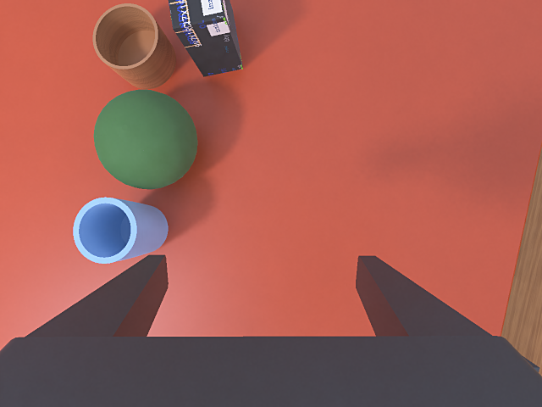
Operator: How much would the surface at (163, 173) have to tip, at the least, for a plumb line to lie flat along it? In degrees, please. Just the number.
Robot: 24
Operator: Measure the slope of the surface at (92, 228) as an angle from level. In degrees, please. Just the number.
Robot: 89
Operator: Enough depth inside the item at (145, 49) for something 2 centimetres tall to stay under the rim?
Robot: yes
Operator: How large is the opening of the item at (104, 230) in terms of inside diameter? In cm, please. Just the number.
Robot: 3
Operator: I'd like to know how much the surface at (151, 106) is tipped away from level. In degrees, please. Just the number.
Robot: 37
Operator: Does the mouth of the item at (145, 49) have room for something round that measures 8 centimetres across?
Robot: no
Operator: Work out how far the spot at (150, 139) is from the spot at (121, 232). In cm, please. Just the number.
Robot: 9
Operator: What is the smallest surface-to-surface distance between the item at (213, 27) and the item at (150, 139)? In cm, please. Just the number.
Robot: 3
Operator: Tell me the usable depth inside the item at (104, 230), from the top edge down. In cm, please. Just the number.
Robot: 5
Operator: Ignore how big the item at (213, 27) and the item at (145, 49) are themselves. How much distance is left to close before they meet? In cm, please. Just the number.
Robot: 2
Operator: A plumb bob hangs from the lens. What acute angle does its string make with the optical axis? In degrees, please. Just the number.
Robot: 5
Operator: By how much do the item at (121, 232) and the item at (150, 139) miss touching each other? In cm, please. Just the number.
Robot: 1
